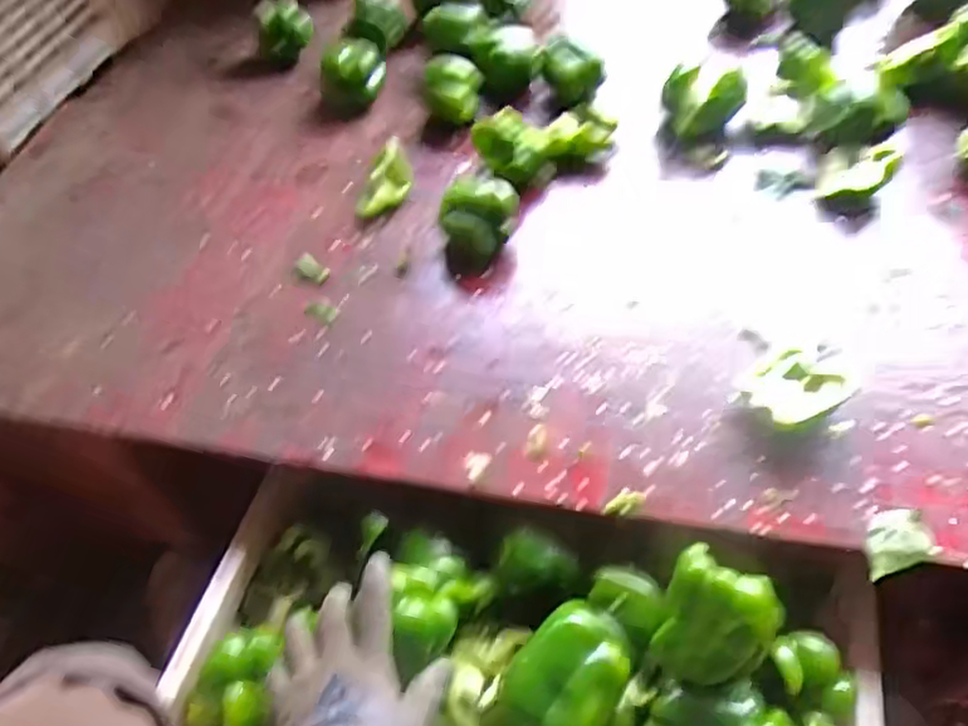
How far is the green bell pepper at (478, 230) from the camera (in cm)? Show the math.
Edges: (477, 173), (477, 274)
Real size ~ 9.9 cm
Apparent size = 274 - 173 = 101 px
Focal length ~ 730 px
Distance from the camera = focal length * real size / apparent size = 730 * 9.9 / 101 = 71.6 cm
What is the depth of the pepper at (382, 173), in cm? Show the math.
Edges: (397, 136), (364, 221)
Real size ~ 9.9 cm
Apparent size = sqrt((397 - 364)**2 + (221 - 136)**2) = 91 px
Distance from the camera = focal length * real size / apparent size = 730 * 9.9 / 91 = 79.4 cm
